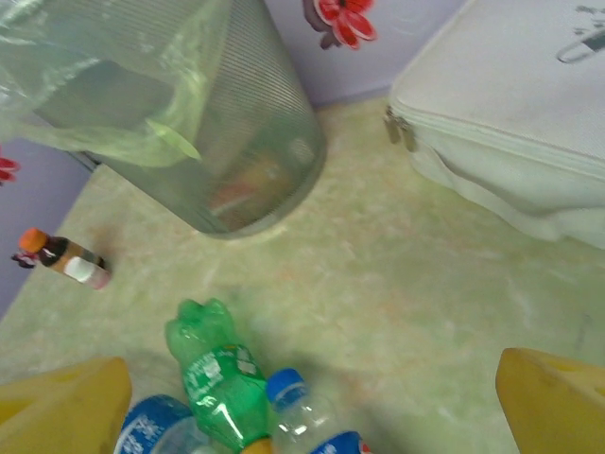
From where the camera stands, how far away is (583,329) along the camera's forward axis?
9.78 inches

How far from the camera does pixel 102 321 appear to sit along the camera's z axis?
0.464m

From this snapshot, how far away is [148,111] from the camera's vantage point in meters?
0.276

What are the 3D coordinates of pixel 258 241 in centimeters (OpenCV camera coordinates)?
(-5.4, 1.6, 42.5)

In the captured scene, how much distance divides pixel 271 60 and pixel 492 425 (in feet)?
1.108

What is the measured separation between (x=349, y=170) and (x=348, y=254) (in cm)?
11.2

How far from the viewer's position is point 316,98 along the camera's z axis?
0.540 m

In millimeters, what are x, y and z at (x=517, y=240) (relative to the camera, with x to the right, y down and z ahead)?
(174, 11, 300)

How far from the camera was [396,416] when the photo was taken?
0.268 m

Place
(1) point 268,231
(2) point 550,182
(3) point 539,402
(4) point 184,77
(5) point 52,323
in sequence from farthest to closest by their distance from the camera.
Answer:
(5) point 52,323
(1) point 268,231
(4) point 184,77
(2) point 550,182
(3) point 539,402

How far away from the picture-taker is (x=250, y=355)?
1.024 ft

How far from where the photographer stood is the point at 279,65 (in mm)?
351

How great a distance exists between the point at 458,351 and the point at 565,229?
115 millimetres

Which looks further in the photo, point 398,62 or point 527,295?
point 398,62

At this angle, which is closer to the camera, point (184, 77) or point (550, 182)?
point (550, 182)

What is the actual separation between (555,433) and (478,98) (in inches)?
10.22

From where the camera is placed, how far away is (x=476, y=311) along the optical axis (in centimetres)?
28.4

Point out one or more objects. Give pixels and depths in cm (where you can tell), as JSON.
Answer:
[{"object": "green bottle", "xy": [213, 383], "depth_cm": 27.6}, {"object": "blue-capped clear bottle", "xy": [302, 411]}]
